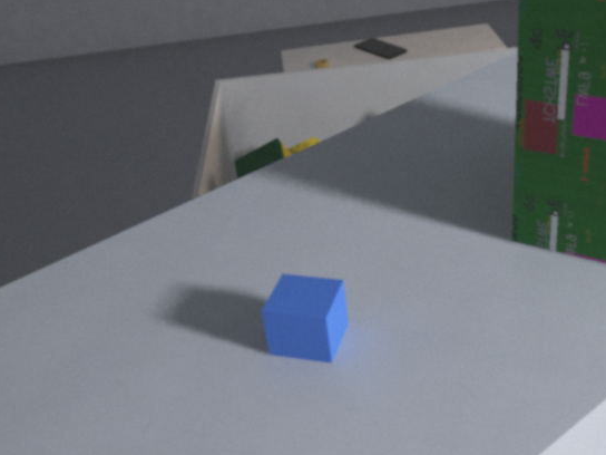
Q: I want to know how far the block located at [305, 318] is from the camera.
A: 12.5in.
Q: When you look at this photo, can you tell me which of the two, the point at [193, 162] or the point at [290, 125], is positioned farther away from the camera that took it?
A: The point at [193, 162].
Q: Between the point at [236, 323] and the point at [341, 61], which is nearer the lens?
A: The point at [236, 323].
